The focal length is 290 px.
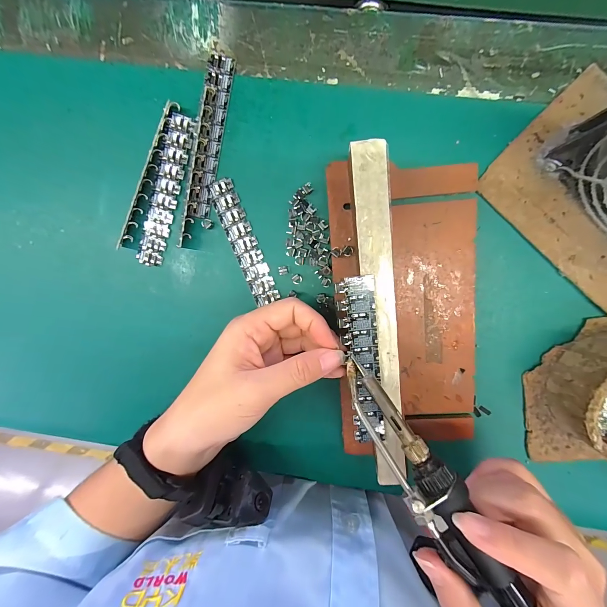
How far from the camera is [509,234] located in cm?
19.7

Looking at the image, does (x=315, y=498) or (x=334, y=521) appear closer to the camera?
(x=334, y=521)

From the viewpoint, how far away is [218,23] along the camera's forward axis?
199mm

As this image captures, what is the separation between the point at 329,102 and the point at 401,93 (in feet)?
0.160

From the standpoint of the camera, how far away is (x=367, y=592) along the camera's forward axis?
17.0 cm

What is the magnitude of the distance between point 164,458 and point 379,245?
182 millimetres

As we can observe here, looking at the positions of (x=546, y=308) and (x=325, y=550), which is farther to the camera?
(x=546, y=308)

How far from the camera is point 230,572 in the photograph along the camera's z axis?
16.6cm

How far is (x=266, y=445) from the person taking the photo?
0.773 ft

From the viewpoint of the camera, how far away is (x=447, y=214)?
7.74 inches

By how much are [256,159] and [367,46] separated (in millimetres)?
104

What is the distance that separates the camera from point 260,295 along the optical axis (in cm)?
22.1

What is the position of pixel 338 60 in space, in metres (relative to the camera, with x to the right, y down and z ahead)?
(0.024, -0.166, 0.196)

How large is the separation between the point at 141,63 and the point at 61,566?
0.354 metres

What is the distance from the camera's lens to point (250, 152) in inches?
8.14

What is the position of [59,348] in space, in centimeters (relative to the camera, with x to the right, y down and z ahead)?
(-81.1, 14.8, 96.3)

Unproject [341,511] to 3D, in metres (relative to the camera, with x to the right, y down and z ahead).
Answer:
(0.029, 0.156, 0.215)

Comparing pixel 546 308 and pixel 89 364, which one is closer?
pixel 546 308

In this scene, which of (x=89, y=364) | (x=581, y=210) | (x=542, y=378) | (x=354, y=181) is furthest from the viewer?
(x=89, y=364)

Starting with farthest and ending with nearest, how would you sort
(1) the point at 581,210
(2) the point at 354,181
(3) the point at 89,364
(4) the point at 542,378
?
1. (3) the point at 89,364
2. (4) the point at 542,378
3. (1) the point at 581,210
4. (2) the point at 354,181

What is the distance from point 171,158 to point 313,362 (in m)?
0.175

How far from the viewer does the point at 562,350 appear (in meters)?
0.205

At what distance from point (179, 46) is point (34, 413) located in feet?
4.598
